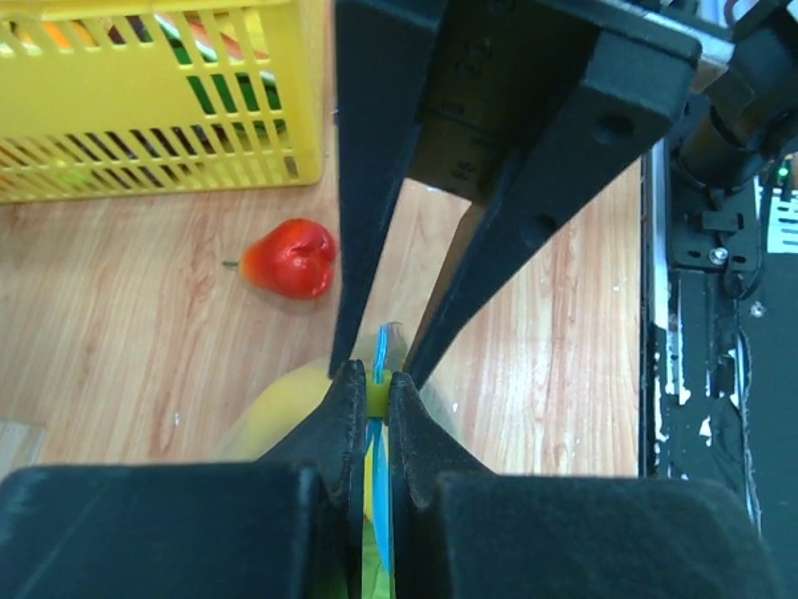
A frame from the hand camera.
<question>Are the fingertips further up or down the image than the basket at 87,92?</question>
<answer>In the image, the fingertips appear further down.</answer>
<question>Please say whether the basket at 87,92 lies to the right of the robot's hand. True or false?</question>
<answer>False.</answer>
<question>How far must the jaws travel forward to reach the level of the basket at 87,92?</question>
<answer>22.6cm from the fingertips.</answer>
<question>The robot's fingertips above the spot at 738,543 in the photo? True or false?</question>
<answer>True.</answer>
